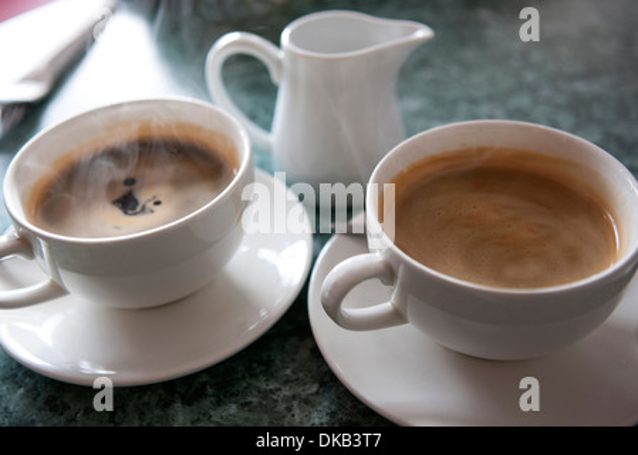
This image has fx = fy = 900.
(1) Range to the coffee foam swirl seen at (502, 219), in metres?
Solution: approximately 0.326m
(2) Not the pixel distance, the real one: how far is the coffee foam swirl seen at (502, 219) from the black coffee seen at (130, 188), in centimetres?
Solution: approximately 14.7cm
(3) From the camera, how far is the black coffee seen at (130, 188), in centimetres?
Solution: approximately 36.2cm
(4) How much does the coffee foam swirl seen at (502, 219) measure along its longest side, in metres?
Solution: approximately 0.080m
